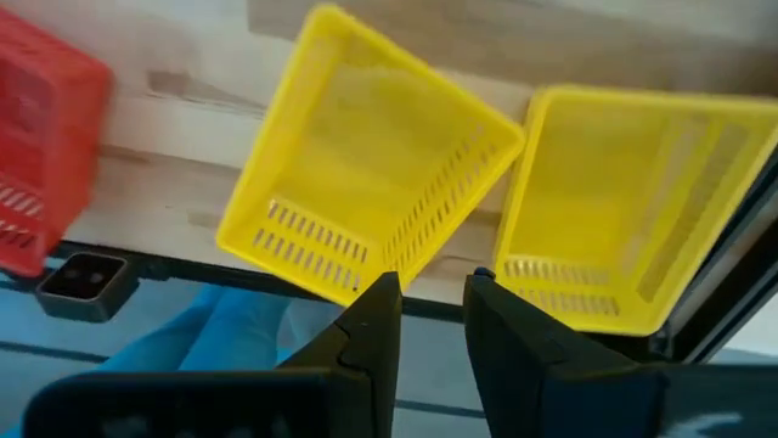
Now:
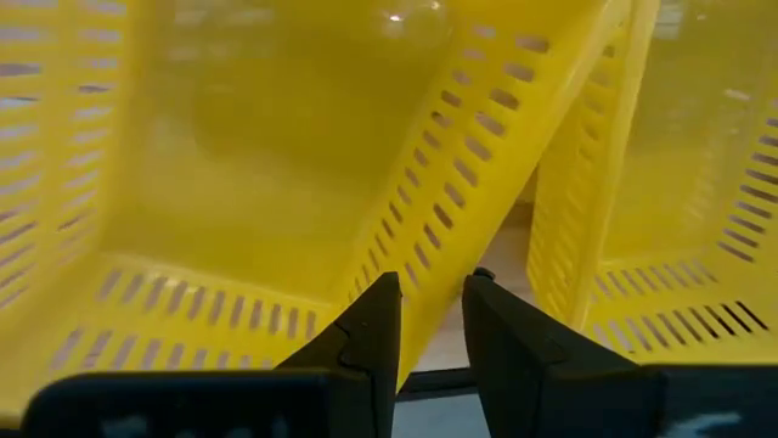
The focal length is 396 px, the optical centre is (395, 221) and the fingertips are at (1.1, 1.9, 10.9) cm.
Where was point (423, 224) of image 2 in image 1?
[431, 216]
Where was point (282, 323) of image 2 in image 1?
[350, 249]
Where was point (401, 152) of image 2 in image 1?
[430, 176]
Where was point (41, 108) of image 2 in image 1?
[267, 124]
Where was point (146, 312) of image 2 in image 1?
[288, 228]
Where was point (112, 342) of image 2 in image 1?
[275, 239]
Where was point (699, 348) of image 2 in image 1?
[575, 315]
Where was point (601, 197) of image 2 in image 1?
[511, 217]
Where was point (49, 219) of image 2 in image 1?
[258, 174]
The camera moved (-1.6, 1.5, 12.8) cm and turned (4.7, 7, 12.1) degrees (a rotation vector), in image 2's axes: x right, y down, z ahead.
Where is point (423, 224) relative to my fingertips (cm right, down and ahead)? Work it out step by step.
In image 1: (431, 216)
Lens distortion: small
With the camera's turn undone = (431, 216) rotated by (-4.7, -7, -12.1) degrees = (384, 246)
Shift in x = 384 - 423 = -39 px
Pixels from centre = 384 - 395 = -11 px
Depth = (focal length × move right - pixels from centre × move ahead) / shift = (396 × (-1.6) - (-11) × 12.8) / (-39) = (-633.6 - (-140.8)) / (-39) = -492.8 / (-39) = 12.6 cm
Right of the camera = (x - centre x) × depth / focal length = (423 - 395) × 12.6 / 396 = 0.9 cm
Down from the camera = (y - centre y) × depth / focal length = (224 - 221) × 12.6 / 396 = 0.1 cm
From the fingertips = (right, down, depth) - fingertips = (0.9, 0.1, 12.6) - (1.1, 1.9, 10.9) = (-0.2, -1.8, 1.7) cm
Between the fingers? no
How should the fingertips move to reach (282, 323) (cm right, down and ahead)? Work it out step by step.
In image 1: (350, 249)
Lens distortion: small
With the camera's turn undone = (350, 249) rotated by (-4.7, -7, -12.1) degrees = (310, 297)
Shift in x = 310 - 282 = 28 px
Pixels from centre = 310 - 395 = -85 px
Depth = (focal length × move right - pixels from centre × move ahead) / shift = (396 × (-1.6) - (-85) × 12.8) / 28 = (-633.6 - (-1088)) / 28 = 454.4 / 28 = 16.2 cm
Right of the camera = (x - centre x) × depth / focal length = (282 - 395) × 16.2 / 396 = -4.6 cm
Down from the camera = (y - centre y) × depth / focal length = (323 - 221) × 16.2 / 396 = 4.2 cm
From the fingertips = (right, down, depth) - fingertips = (-4.6, 4.2, 16.2) - (1.1, 1.9, 10.9) = (-5.7, 2.3, 5.3) cm
Between the fingers? no
